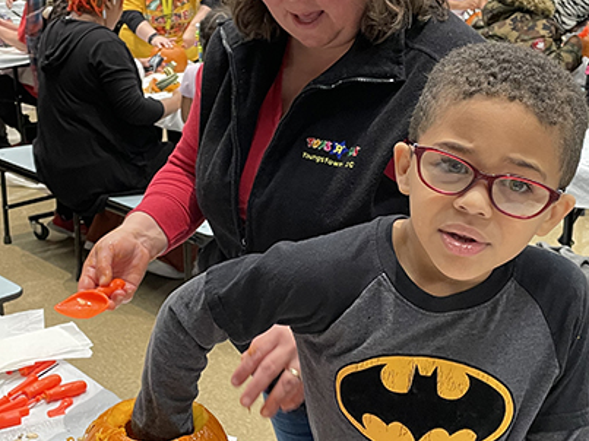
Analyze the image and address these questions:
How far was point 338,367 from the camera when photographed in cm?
106

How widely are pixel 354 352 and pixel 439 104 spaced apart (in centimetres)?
34

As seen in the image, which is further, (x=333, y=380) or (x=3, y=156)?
(x=3, y=156)

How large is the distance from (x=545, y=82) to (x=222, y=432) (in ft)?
2.45

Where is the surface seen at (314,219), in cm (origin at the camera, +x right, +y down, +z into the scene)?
(3, 0, 134)

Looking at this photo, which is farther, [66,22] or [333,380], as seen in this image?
[66,22]

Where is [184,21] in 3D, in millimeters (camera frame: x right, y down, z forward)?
(-826, -1506, 6000)

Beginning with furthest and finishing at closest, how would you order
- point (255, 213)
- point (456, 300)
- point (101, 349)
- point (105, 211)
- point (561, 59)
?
point (561, 59) > point (105, 211) > point (101, 349) > point (255, 213) > point (456, 300)

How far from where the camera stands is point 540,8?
4777 millimetres

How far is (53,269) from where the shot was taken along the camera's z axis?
4498 mm

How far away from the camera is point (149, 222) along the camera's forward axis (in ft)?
5.24

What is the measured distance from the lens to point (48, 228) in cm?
500

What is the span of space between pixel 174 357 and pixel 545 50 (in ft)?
14.0

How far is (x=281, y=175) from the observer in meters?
1.38

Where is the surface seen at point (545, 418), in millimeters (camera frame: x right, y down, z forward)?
(335, 264, 1055)

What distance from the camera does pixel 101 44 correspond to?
12.5 ft

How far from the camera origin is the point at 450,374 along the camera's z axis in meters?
1.01

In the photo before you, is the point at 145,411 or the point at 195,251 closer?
the point at 145,411

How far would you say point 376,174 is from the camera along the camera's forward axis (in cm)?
129

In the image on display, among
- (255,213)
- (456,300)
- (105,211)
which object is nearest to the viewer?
(456,300)

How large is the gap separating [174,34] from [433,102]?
523cm

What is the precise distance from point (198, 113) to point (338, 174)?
0.42 m

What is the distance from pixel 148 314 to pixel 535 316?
3093 mm
